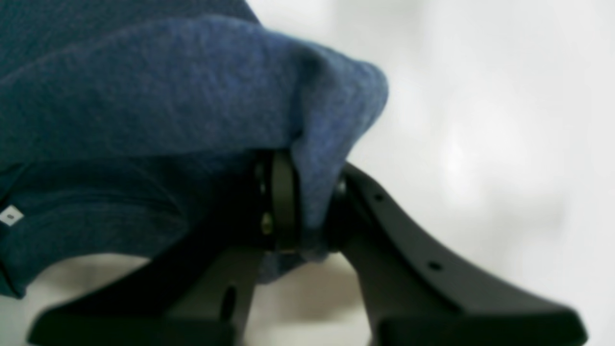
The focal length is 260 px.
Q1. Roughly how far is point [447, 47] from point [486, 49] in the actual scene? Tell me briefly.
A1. Around 1.8 centimetres.

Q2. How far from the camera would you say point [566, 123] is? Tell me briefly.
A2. Approximately 12.3 centimetres.

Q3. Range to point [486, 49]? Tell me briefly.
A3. Looks like 12.3 centimetres.

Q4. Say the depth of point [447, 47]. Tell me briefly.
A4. 12.5 centimetres or so.

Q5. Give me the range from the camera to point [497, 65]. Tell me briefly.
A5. Looks like 12.4 centimetres.

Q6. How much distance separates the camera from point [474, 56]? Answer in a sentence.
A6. That's 12.4 centimetres.

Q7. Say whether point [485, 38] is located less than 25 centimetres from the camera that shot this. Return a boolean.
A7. true

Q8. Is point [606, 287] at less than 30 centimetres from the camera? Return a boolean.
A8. true

